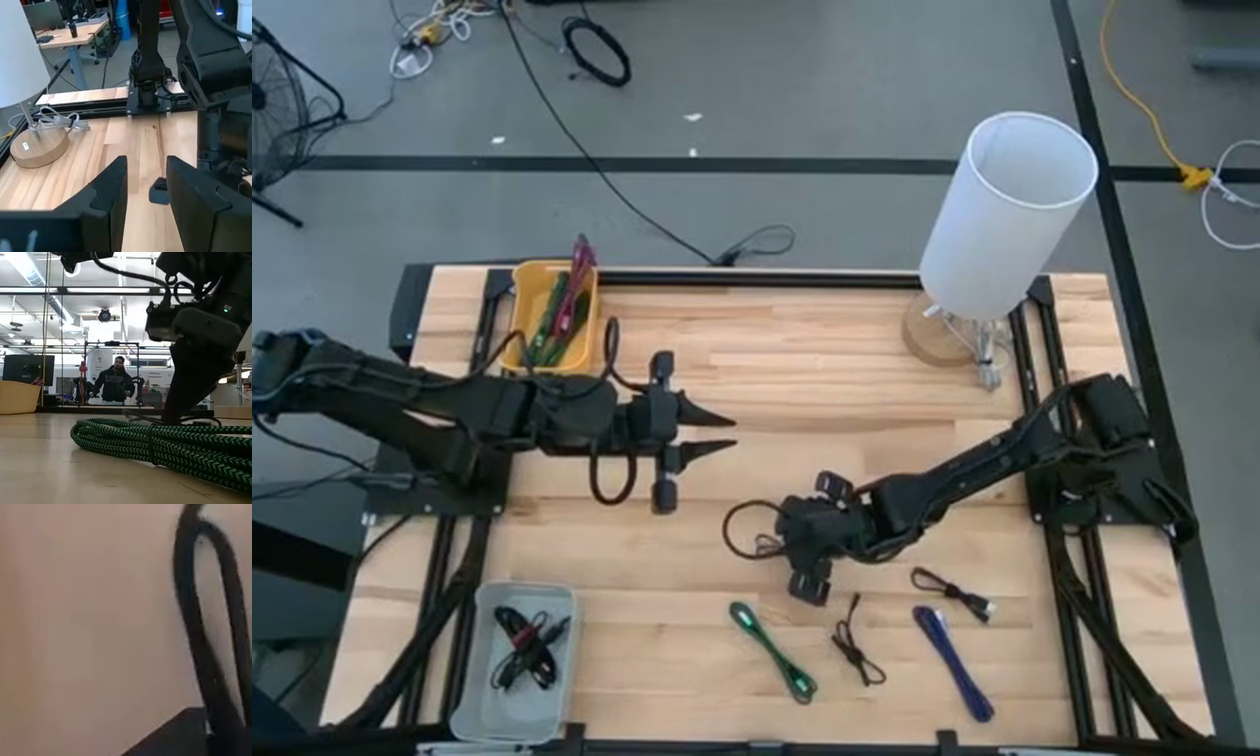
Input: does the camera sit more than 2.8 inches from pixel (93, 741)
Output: Yes
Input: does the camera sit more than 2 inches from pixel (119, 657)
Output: Yes
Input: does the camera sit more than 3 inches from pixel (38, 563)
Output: Yes
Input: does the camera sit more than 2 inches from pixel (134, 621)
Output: Yes
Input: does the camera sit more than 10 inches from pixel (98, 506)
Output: No
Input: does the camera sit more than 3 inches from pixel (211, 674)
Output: Yes
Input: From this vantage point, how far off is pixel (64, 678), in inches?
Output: 5.3 inches, roughly.
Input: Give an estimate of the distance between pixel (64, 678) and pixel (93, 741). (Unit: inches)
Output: It comes to 0.6 inches.
